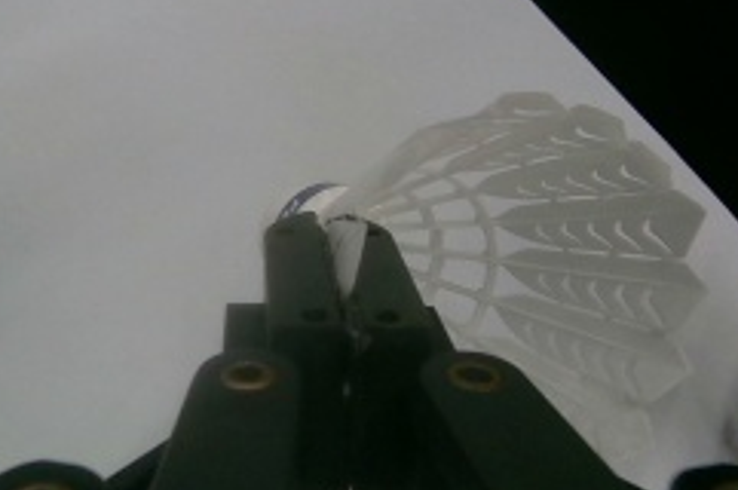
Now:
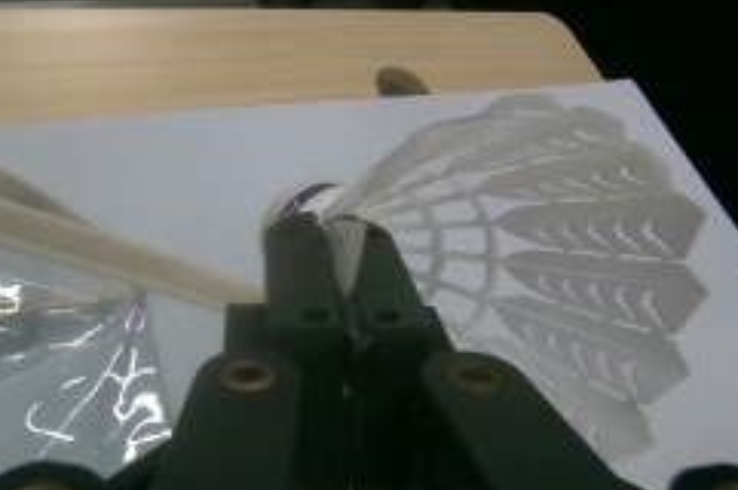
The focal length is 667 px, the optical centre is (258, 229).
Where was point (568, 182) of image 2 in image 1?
moved
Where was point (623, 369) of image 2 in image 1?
moved
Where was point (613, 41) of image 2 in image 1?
out of view
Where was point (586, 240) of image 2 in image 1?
moved
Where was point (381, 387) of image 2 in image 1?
on the gripper
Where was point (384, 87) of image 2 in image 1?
out of view
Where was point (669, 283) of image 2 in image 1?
moved
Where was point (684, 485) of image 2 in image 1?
on the gripper
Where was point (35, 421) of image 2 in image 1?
out of view
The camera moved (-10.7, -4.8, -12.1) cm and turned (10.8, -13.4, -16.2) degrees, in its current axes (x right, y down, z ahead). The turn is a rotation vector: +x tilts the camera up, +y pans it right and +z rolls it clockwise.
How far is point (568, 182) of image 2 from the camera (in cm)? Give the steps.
Same point in image 1: it moved, so can't triangulate
Estimated depth ≈ 15.8 cm
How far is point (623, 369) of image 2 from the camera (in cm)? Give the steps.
Same point in image 1: it moved, so can't triangulate
Estimated depth ≈ 15.2 cm
